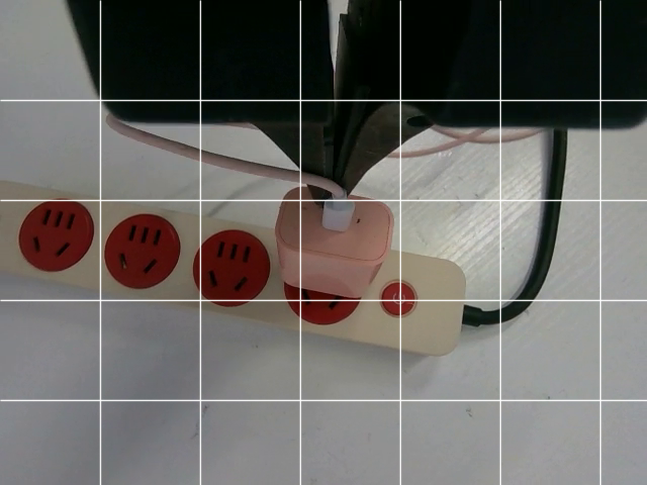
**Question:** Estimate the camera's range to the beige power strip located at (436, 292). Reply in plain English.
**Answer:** Looks like 18.4 cm.

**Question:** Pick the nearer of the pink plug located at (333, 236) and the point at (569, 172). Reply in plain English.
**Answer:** Looks like the pink plug located at (333, 236).

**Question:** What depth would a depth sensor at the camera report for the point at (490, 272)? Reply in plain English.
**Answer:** I'd estimate 21.3 cm.

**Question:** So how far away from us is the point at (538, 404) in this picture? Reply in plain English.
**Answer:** The depth is 19.9 cm.

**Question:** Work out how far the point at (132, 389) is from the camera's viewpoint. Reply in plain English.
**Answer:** 20.8 cm from the camera.

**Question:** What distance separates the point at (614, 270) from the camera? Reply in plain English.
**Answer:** About 21.1 cm.

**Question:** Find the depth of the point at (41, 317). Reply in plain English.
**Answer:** Somewhere near 21.8 cm.

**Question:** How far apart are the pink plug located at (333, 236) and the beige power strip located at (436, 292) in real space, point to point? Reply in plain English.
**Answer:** Around 7.0 cm.

